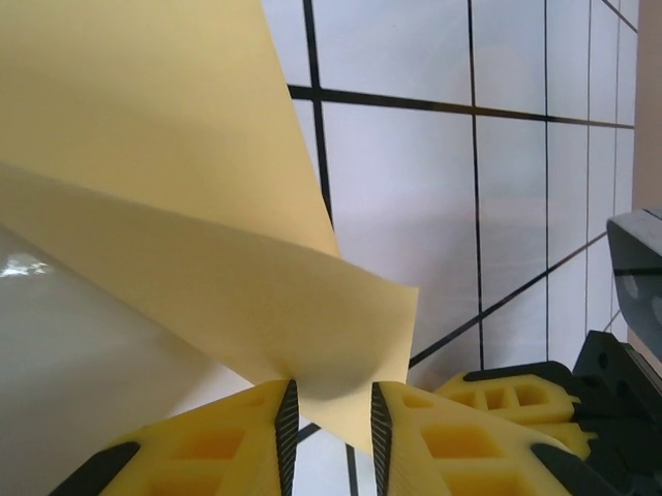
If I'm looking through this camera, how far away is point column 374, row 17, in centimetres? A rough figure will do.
It's 14cm away.
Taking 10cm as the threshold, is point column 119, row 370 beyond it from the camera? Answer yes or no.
no
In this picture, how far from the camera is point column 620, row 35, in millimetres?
382mm from the camera.
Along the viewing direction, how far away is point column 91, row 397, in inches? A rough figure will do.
Somewhere near 3in.
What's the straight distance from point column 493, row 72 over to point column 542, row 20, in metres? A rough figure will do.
Roughly 0.08m in a straight line.
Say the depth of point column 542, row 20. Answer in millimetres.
The depth is 242mm.
